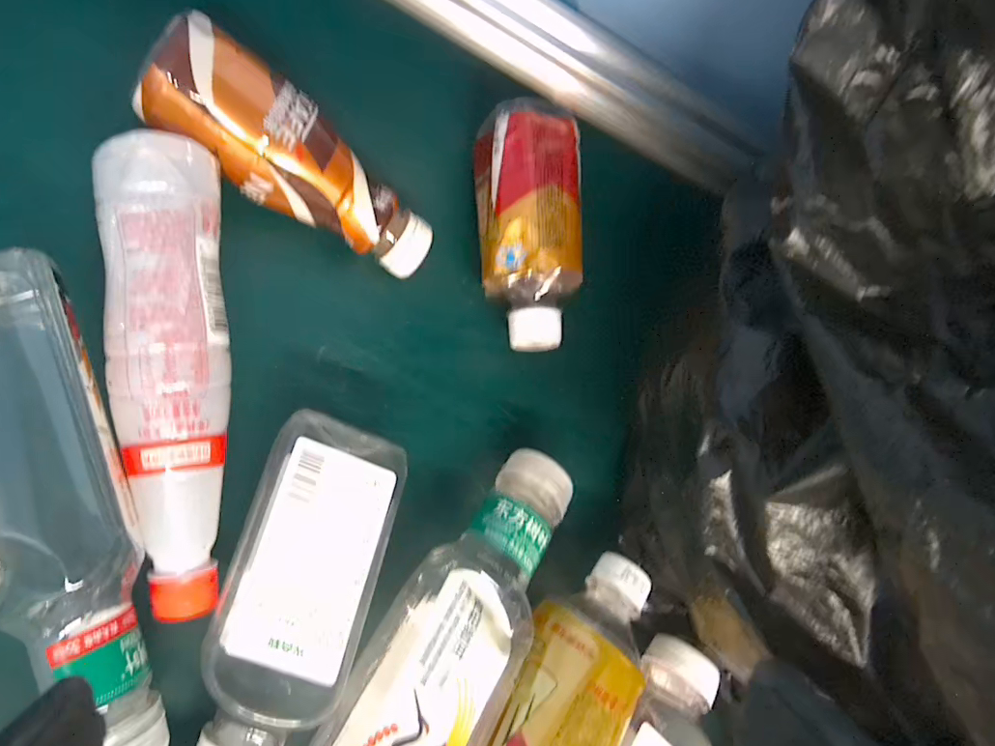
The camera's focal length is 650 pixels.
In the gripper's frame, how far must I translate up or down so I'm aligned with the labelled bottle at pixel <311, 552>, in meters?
You'd move 0.138 m down.
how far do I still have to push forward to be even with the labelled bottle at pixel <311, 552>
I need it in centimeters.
15.9 cm from the fingertips.
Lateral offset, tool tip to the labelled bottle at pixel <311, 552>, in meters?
I'd say 0.044 m left.
